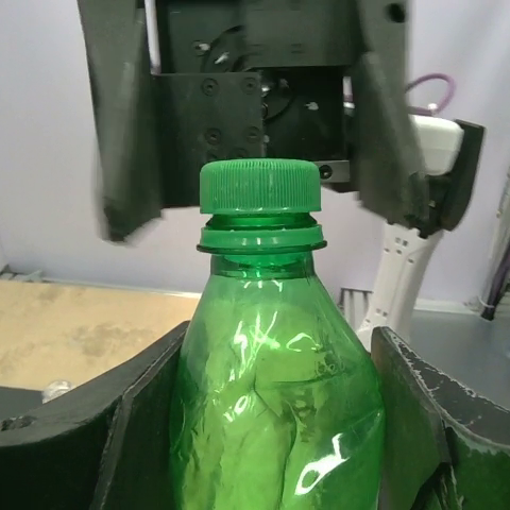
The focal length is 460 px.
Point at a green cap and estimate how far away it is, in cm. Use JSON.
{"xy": [254, 190], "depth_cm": 10.2}
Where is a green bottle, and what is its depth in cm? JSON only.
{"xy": [276, 398], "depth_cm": 9.8}
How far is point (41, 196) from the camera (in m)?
0.893
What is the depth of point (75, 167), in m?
0.856
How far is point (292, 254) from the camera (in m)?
0.109
